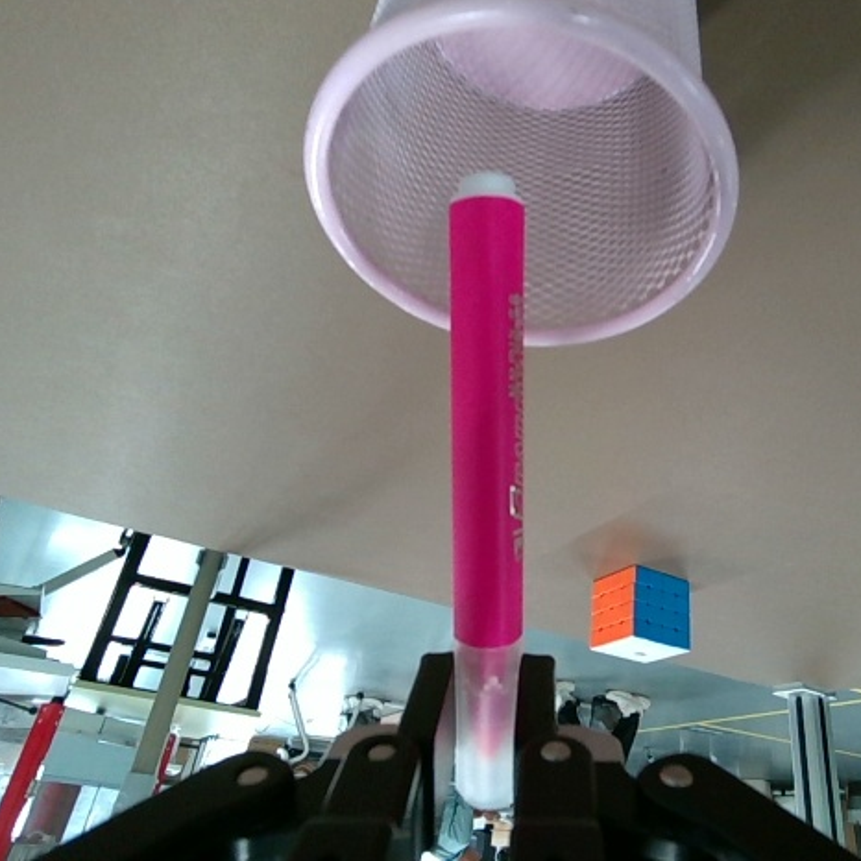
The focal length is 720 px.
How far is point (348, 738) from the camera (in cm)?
12.4
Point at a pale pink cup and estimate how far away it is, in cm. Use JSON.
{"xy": [521, 157], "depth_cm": 21.1}
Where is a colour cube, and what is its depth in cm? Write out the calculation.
Pixel: (640, 608)
Edges: (592, 614), (691, 614)
Size in the image = 691 - 592 = 99 px
Real size ≈ 8.1 cm
Distance = focal length × real size / size in the image = 720 × 8.1 / 99 = 58.9 cm
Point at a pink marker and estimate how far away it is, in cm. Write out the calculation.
Pixel: (486, 400)
Edges: (487, 172), (487, 806)
Size in the image = 806 - 172 = 634 px
Real size ≈ 12.6 cm
Distance = focal length × real size / size in the image = 720 × 12.6 / 634 = 14.3 cm
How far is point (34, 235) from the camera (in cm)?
29.8
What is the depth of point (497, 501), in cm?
14.0
